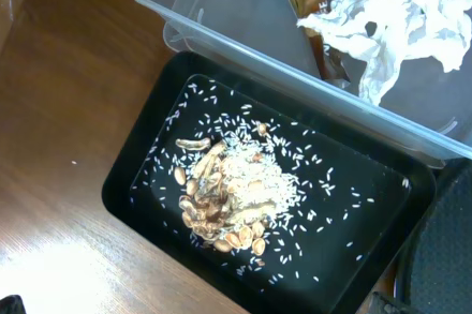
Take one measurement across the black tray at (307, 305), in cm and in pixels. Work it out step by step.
Real size ≈ 28.1 cm
Edge pixels: (143, 110), (383, 270)
Size in pixels = √((383 - 143)² + (270 - 110)²) = 288 px
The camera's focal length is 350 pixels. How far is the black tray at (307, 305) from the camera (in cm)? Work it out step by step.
Depth = focal length × real size / size in pixels = 350 × 28.1 / 288 = 34.1 cm
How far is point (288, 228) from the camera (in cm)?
34.7
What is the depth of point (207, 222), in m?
0.369
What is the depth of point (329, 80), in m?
0.329
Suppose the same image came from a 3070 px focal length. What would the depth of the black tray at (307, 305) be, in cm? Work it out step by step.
Depth = focal length × real size / size in pixels = 3070 × 28.1 / 288 = 299.5 cm
